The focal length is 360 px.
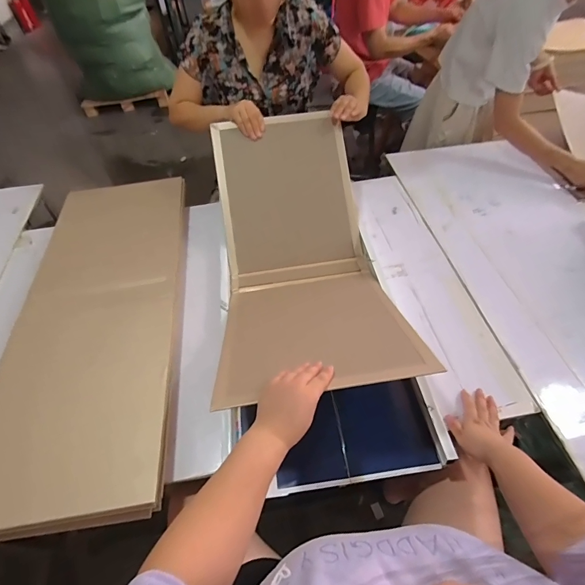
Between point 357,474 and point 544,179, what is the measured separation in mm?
1107

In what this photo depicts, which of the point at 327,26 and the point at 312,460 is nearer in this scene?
the point at 312,460

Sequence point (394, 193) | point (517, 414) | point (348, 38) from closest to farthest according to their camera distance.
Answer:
point (517, 414)
point (394, 193)
point (348, 38)

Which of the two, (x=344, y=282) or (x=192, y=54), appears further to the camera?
(x=192, y=54)

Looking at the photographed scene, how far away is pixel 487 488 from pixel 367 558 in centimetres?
47.4

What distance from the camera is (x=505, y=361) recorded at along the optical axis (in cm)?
75.8

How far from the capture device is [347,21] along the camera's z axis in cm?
169.4

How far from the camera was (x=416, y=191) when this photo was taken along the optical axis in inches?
44.60

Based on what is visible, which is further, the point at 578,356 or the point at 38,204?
the point at 38,204

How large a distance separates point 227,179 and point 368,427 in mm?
730

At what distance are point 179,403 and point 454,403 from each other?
1.792ft

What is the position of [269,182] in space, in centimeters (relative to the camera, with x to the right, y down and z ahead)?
(-6.6, -31.3, 101.9)

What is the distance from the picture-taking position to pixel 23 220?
3.846ft

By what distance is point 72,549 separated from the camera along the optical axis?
1.110m

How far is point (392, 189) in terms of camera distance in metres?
1.148

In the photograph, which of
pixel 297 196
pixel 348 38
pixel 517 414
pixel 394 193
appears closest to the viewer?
pixel 517 414

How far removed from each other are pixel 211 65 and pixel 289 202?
47.3 cm

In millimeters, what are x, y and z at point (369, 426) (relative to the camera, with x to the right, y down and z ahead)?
(152, 263, 702)

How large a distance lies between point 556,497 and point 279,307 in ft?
1.834

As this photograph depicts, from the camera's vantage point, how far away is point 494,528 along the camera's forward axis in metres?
0.615

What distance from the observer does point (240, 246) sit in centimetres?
102.2

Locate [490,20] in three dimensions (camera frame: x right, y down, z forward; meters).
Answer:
(0.564, -0.775, 1.022)

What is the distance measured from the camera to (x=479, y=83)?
1.167 meters
